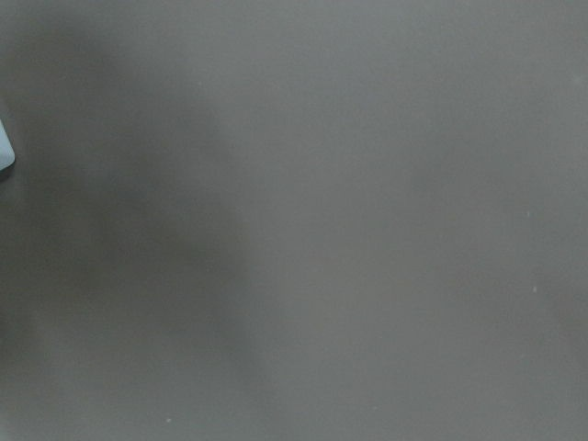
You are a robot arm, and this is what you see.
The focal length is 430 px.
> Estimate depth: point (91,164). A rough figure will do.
Its depth is about 11 inches.
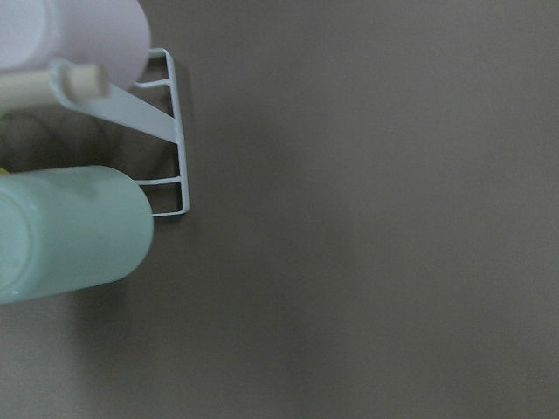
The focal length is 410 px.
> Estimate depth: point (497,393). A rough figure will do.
Its depth is about 13 inches.
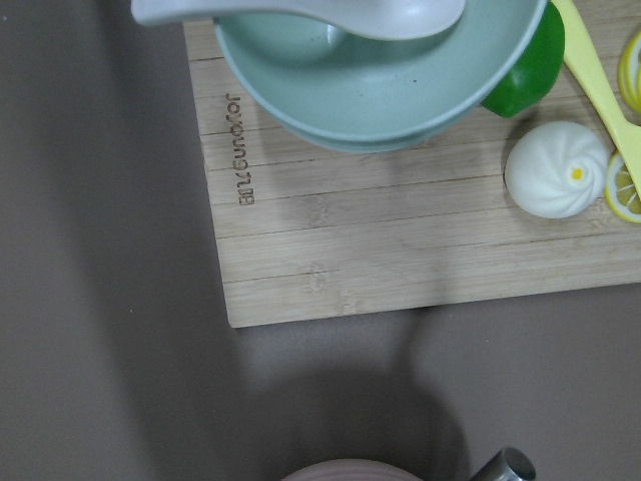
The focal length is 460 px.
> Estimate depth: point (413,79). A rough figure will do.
Its depth is about 9 inches.
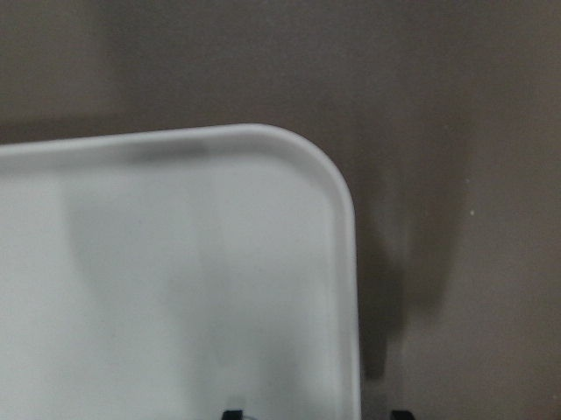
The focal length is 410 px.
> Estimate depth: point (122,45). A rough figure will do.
Its depth is about 5 inches.
